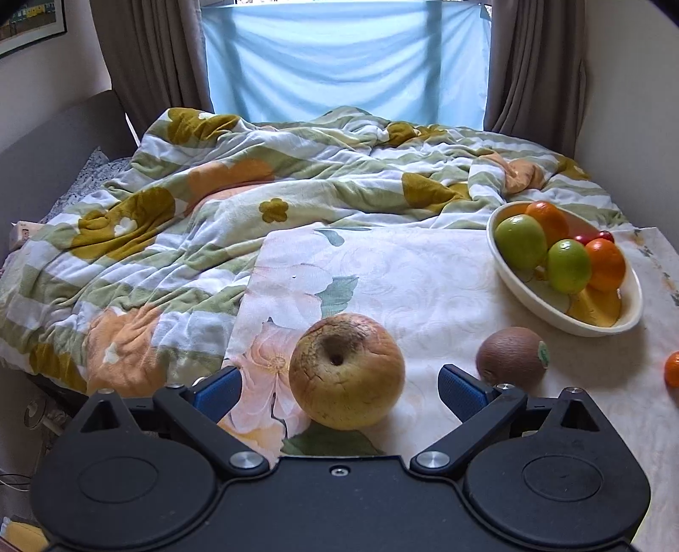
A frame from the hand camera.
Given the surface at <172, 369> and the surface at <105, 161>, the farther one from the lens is the surface at <105, 161>.
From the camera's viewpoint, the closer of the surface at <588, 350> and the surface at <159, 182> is the surface at <588, 350>.
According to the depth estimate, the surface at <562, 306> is 25 cm from the camera.
